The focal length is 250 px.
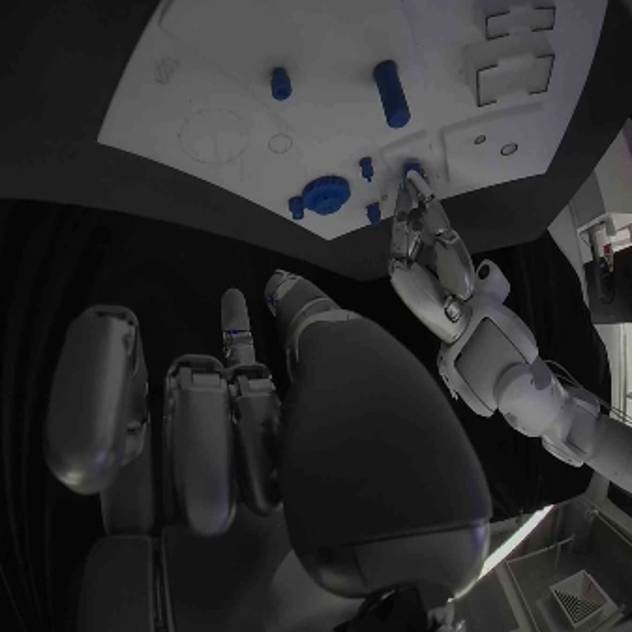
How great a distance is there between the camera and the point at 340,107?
0.177 m

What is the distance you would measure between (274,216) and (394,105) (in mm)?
256

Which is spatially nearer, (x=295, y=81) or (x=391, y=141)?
(x=295, y=81)

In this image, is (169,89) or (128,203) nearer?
(169,89)

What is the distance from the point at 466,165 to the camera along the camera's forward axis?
0.895 feet

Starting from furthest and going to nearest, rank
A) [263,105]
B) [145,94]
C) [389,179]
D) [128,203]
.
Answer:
[389,179], [128,203], [263,105], [145,94]

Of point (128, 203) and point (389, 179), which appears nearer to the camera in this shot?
point (128, 203)

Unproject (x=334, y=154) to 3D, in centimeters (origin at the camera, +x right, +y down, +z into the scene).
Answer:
(2.2, -13.8, 25.1)

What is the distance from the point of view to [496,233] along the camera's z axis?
0.532m

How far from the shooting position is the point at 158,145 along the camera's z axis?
0.175 m

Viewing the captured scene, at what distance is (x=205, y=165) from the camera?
222mm

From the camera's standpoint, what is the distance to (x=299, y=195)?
1.035ft

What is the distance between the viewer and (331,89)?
15.7 centimetres

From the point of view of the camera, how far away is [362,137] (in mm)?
231

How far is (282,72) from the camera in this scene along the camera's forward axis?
0.444ft

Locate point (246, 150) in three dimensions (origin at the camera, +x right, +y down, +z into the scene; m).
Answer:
(-0.063, -0.128, 0.219)

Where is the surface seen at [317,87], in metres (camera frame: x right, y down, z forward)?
(0.004, -0.131, 0.155)

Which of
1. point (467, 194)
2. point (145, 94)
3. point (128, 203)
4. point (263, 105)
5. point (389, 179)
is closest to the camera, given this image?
point (145, 94)

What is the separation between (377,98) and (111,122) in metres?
0.206

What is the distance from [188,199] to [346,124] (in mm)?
195

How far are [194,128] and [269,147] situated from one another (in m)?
0.073

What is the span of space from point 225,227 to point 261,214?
0.195 feet

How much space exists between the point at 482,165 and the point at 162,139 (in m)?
0.358
